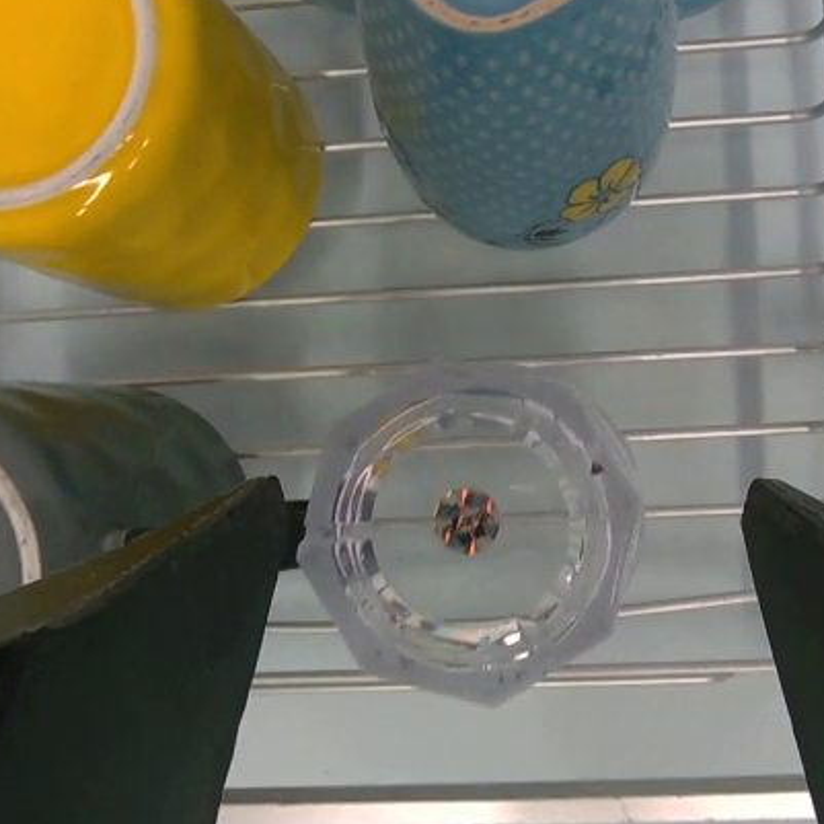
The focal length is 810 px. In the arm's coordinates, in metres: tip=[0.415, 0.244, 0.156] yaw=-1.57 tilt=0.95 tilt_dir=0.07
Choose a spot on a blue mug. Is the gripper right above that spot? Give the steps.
Blue mug: pixel (510, 70)
Where the gripper would land: (555, 471)
Gap right in the picture ≈ 0.001 m
Gap up in the picture ≈ 0.080 m
Picture right, in the arm's axes = (cos(yaw), sin(yaw)) = (cos(-1.57), sin(-1.57)) = (0.001, -1.000)
Picture up, in the arm's axes = (-sin(yaw), cos(yaw)) = (1.000, 0.001)
Move = gap right × picture right + gap up × picture up = 0.001 × (0.001, -1.000) + 0.080 × (1.000, 0.001) = (0.080, -0.001) m
Target = tip + move = (0.415, 0.244) + (0.080, -0.001) = (0.495, 0.243) m
Length of the move = √(0.080² + (-0.001)²) = 0.080 m
Lined up (within 0.02 m)? 0.080 ≥ 0.02, so no
